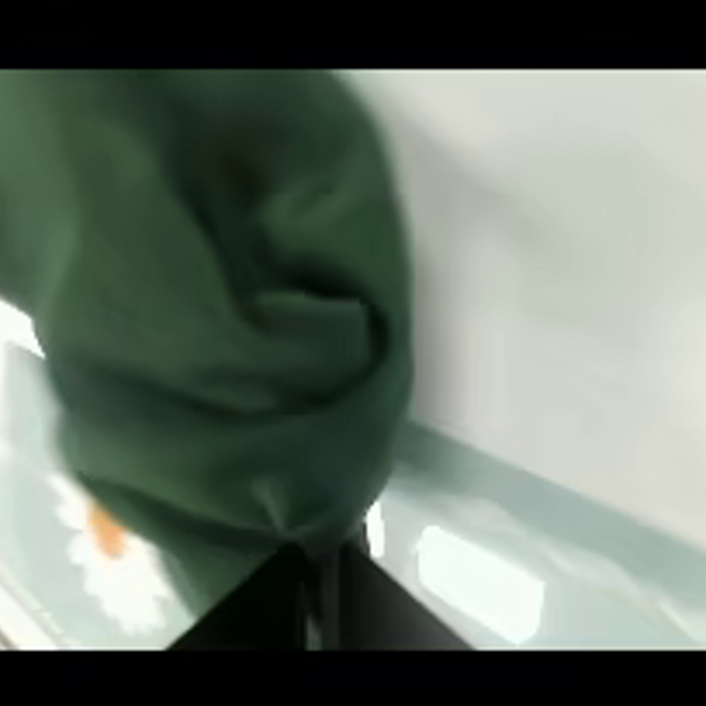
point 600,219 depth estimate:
19 cm
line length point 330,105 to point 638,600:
15 cm
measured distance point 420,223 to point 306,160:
4 cm
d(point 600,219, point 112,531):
34 cm
